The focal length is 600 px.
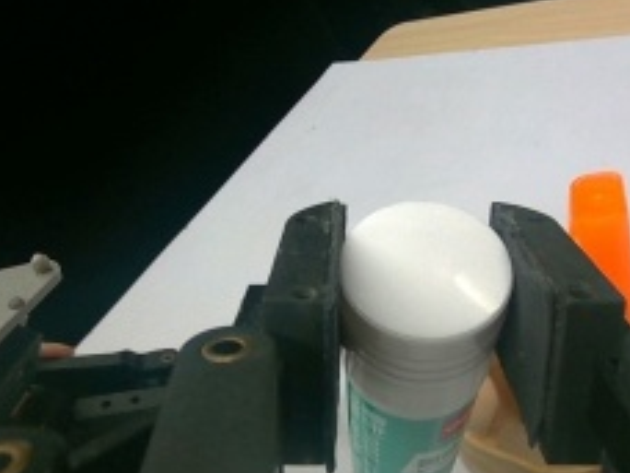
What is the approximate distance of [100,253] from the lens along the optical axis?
1.243m

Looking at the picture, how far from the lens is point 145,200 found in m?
1.292

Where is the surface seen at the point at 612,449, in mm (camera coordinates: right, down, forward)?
(36, 26, 70)

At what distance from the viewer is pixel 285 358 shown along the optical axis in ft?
0.251

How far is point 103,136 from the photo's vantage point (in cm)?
123.5

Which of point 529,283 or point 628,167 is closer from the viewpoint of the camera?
point 529,283

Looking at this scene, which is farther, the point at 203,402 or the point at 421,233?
the point at 421,233

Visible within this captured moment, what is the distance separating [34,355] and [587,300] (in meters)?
0.198

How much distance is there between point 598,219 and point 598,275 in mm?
74

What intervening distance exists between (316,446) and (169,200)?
129.0 cm

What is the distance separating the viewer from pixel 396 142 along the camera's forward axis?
1.551ft

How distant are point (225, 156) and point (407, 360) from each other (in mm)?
1358

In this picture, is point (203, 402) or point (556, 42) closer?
point (203, 402)

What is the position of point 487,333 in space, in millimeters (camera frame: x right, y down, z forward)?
(26, 14, 87)

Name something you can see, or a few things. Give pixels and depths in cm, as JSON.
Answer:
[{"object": "white-capped teal bottle", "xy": [424, 272], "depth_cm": 9.1}]

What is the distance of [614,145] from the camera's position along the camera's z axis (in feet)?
1.088

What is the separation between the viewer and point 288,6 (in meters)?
1.507

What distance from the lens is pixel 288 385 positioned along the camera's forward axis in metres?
0.077
